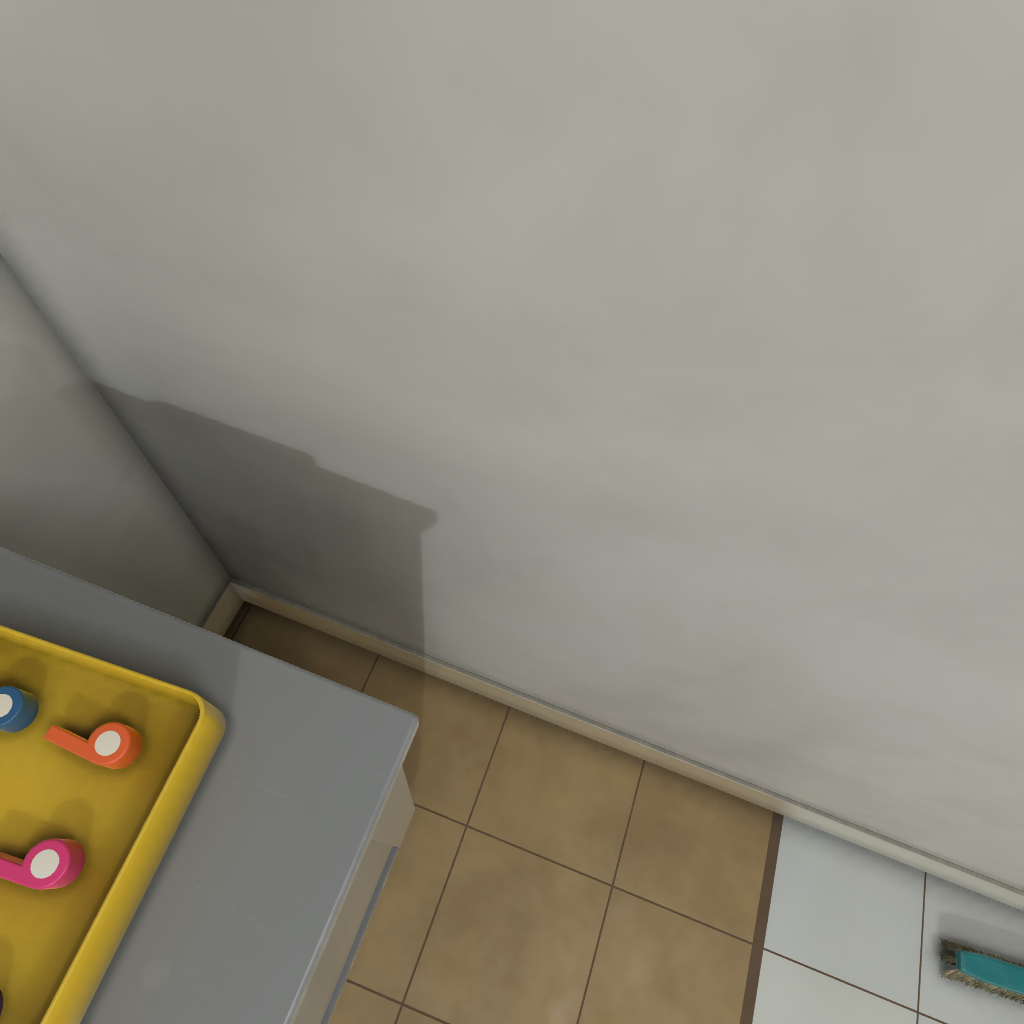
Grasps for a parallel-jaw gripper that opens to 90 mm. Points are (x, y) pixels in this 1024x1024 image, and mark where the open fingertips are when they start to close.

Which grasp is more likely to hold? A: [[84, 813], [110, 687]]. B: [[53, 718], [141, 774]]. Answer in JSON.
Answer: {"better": "B", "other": "blocked"}

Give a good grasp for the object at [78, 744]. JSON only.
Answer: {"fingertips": [[35, 739], [159, 756]]}

